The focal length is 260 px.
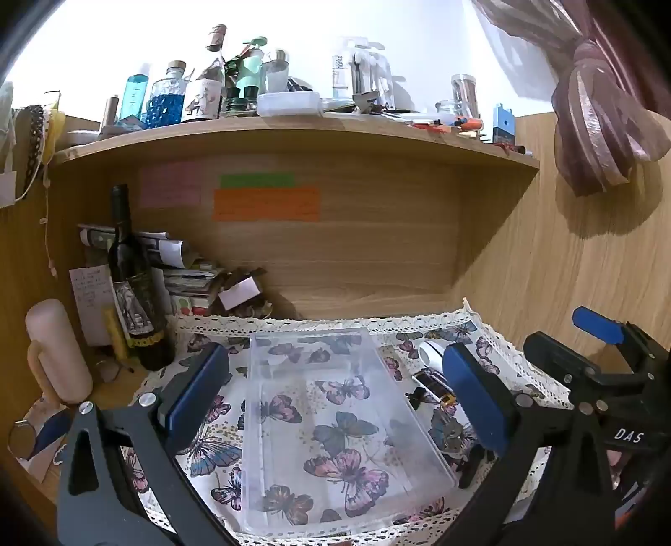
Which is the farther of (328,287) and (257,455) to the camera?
(328,287)

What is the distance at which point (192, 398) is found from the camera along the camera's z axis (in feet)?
0.219

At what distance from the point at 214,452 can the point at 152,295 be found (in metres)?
0.245

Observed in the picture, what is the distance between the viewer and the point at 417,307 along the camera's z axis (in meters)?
0.584

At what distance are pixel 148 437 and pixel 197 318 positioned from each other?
1.309 ft

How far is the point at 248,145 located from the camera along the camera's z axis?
0.334m

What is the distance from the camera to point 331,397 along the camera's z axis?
32.3 centimetres

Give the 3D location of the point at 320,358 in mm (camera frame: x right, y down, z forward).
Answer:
(-24, 140, 403)

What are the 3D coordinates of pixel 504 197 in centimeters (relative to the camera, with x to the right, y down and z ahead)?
(30.9, -13.6, 38.2)

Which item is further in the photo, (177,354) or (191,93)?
(177,354)

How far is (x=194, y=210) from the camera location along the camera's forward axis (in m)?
0.442

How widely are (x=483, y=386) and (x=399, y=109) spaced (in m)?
0.543

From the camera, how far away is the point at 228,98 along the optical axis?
286 millimetres

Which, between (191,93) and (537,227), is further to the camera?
(537,227)

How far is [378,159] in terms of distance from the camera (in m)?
0.465

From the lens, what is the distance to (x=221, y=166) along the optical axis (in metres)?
0.425

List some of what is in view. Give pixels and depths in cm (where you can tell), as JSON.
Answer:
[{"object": "clear tray", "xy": [327, 420]}, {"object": "shelf", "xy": [294, 135]}, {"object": "butterfly cloth", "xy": [218, 458], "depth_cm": 20.5}, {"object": "dark bottle", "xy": [130, 286], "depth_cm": 28.1}, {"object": "pink cylinder", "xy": [59, 349]}]

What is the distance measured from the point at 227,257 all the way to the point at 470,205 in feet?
1.716
